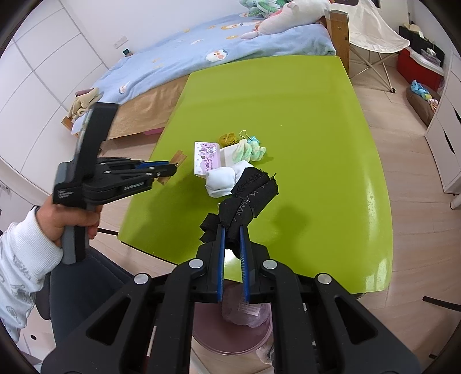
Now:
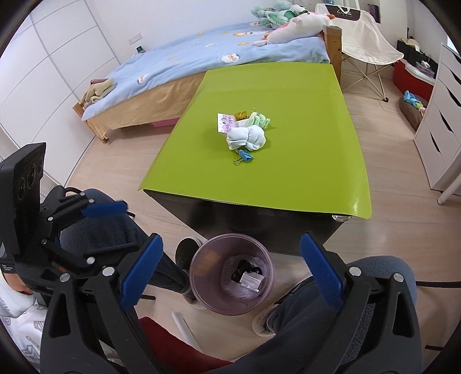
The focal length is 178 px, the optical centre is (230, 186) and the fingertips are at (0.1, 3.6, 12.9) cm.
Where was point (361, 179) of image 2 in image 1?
[386, 230]
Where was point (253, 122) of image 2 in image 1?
[243, 155]
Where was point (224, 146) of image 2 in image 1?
[205, 192]
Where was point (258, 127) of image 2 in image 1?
[248, 166]
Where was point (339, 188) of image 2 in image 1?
[359, 253]
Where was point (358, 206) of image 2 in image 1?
[383, 274]
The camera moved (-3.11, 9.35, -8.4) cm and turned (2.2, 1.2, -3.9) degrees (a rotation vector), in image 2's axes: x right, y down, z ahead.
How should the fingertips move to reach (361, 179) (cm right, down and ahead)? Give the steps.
In image 1: (386, 230)
Lens distortion: too large to triangulate
Depth by eye ≈ 24.4 cm
Right of the camera ≈ 22.4 cm
Down from the camera ≈ -1.2 cm
From the fingertips = (right, down, depth) - fingertips = (22.4, -1.2, 24.4) - (0.1, 3.6, 12.9) = (22.3, -4.8, 11.5) cm
If I closed now, would that point be between the fingertips? no
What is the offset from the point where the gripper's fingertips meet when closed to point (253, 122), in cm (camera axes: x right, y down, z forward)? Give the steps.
In image 1: (243, 155)
Lens distortion: too large to triangulate
Depth by eye ≈ 33.4 cm
Right of the camera ≈ 4.6 cm
Down from the camera ≈ -12.8 cm
From the fingertips = (right, down, depth) - fingertips = (4.6, -12.8, 33.4) - (0.1, 3.6, 12.9) = (4.5, -16.4, 20.5) cm
If I closed now, would that point be between the fingertips? no
